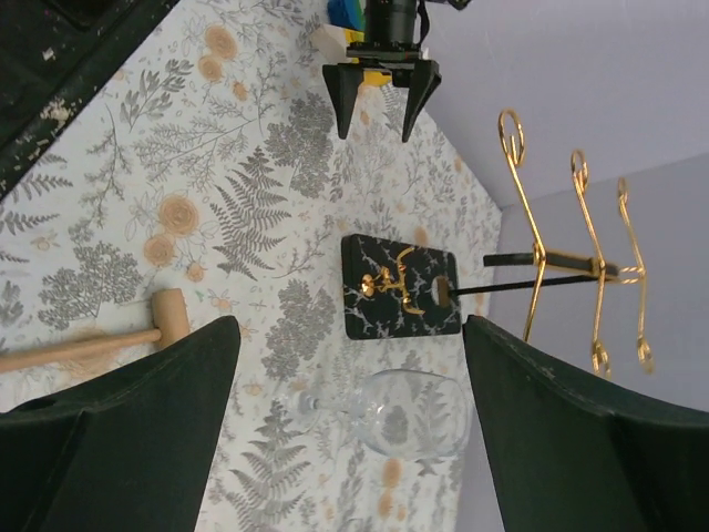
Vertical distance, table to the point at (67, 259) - 0.0 centimetres
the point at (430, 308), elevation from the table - 1.8 centimetres
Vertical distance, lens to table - 40.0 centimetres
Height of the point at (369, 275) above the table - 2.1 centimetres
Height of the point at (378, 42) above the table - 13.8 centimetres
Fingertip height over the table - 29.6 centimetres
